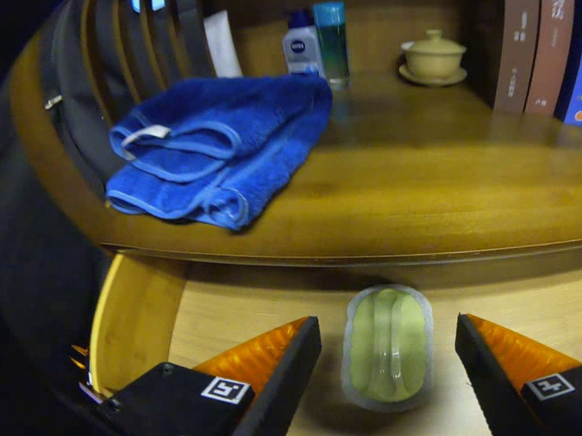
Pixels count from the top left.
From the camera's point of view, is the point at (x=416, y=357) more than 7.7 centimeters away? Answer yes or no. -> yes
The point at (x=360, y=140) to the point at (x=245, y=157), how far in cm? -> 10.3
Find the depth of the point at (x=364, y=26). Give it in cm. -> 29.8
